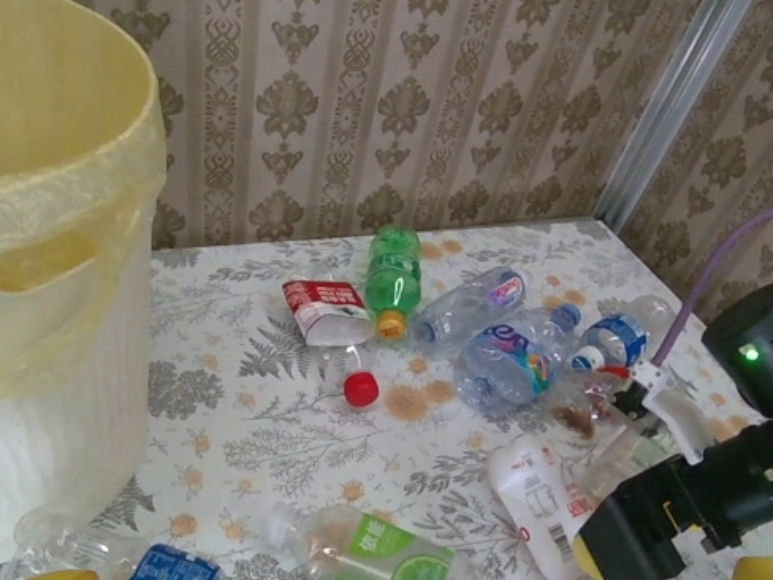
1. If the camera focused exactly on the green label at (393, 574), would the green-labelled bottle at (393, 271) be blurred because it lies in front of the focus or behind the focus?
Behind the focus.
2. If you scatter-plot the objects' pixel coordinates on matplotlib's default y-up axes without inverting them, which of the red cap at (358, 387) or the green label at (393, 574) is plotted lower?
The red cap.
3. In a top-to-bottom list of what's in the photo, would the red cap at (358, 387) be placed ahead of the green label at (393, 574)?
Yes.
